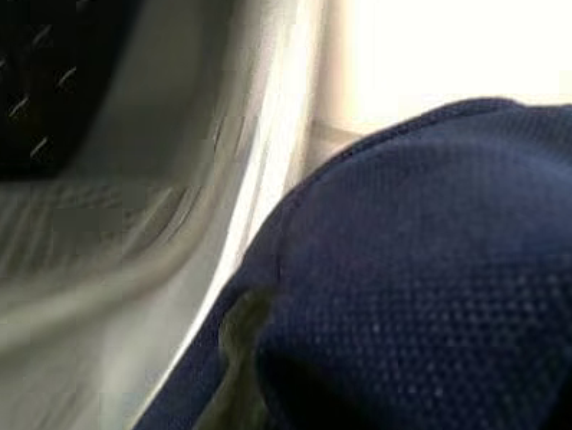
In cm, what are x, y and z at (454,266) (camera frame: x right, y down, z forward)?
(1.5, 0.5, 5.3)

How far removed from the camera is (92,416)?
0.213 m

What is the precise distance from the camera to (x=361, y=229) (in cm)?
6.4

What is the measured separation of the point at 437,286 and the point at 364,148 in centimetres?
3.6

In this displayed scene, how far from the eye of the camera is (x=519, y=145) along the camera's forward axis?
0.071m

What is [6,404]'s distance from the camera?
0.593 ft

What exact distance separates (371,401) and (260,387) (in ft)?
0.039

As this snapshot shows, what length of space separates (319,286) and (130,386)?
0.617 feet

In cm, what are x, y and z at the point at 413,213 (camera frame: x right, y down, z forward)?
(1.3, 0.0, 6.0)

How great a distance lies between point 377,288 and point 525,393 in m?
0.016

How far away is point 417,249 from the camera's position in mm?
56

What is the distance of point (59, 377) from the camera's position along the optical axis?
0.665 ft

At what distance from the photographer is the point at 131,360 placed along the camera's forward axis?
232 mm

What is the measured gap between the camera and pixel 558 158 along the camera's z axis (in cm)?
6.9

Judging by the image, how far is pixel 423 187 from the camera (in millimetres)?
62

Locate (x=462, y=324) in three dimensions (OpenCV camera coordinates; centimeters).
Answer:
(1.6, 1.0, 5.1)
